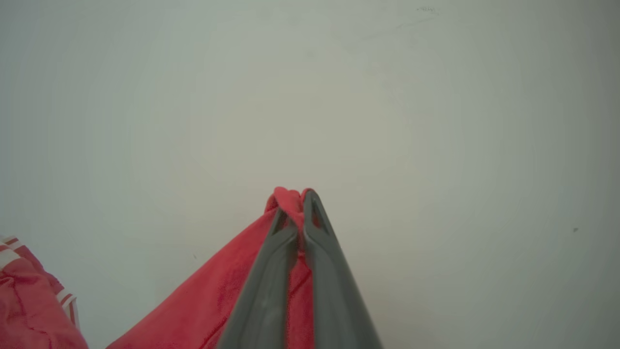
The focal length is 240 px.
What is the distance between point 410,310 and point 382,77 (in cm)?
36.5

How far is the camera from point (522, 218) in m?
0.30

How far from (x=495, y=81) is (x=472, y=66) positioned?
0.133ft

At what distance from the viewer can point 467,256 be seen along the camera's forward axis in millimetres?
328

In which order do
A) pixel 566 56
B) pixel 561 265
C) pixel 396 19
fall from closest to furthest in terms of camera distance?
pixel 566 56
pixel 561 265
pixel 396 19

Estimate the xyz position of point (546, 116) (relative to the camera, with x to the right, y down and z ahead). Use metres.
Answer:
(0.290, -0.094, 0.279)

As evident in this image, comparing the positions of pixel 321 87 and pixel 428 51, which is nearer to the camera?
pixel 428 51

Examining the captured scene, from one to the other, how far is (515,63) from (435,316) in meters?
0.37

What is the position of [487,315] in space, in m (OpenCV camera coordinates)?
(0.254, 0.176, 0.331)

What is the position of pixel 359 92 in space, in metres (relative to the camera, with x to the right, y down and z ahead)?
(0.080, -0.163, 0.386)

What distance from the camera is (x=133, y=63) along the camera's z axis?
1.515 ft

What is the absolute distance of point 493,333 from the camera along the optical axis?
0.33 meters

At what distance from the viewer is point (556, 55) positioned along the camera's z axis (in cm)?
27.1

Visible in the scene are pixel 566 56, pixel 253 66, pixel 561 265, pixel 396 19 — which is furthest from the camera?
pixel 253 66

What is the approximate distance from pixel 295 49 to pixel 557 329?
1.902 feet

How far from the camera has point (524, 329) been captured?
0.32 meters

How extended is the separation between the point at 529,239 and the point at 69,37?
896 mm

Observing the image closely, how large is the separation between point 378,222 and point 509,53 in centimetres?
28.7

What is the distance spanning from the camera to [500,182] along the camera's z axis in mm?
304

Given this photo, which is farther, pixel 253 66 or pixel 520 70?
pixel 253 66

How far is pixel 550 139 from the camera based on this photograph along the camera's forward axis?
0.28 metres

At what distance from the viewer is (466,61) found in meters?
0.33
